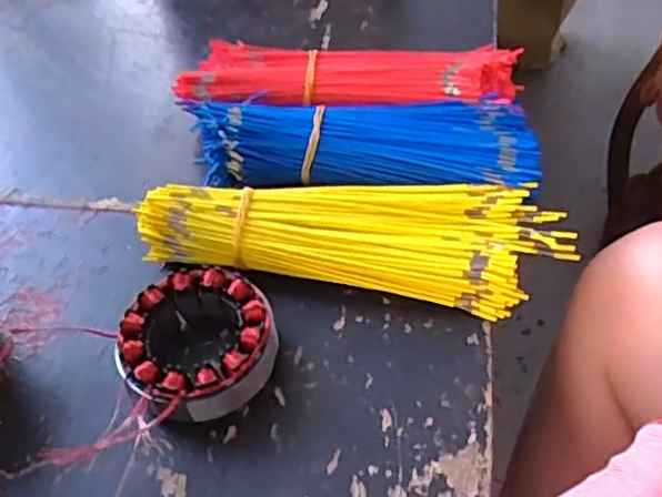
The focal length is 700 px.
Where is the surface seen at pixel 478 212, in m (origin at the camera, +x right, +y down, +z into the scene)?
(0.094, -0.023, 0.448)

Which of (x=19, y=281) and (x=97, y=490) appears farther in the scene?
(x=19, y=281)

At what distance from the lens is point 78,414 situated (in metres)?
0.407

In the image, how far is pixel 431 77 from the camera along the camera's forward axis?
53.0cm

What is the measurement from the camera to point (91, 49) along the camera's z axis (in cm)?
68.6

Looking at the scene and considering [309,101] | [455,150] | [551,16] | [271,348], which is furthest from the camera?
[551,16]

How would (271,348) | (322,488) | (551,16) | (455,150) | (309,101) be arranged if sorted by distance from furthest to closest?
1. (551,16)
2. (309,101)
3. (455,150)
4. (271,348)
5. (322,488)

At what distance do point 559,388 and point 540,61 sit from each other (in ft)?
3.939

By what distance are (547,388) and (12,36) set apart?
1.963ft

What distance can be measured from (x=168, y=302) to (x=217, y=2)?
42.0cm

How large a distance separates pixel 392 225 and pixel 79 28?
44.7cm

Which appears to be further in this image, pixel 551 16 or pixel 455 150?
pixel 551 16

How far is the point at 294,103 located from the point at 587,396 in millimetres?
294

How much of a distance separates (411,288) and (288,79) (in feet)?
0.700

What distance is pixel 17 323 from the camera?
1.474 ft

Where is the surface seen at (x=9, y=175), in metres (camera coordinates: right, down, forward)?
(-0.251, -0.057, 0.550)

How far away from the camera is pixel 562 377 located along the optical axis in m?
0.476

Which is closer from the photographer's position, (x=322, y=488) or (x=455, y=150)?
(x=322, y=488)

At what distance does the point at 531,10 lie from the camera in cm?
134.4

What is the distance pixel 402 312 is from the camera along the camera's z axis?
0.431 meters

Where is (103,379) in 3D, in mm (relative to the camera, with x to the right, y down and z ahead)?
(-135, 78, 419)

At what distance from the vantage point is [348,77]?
0.546m

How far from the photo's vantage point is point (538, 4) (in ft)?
4.357
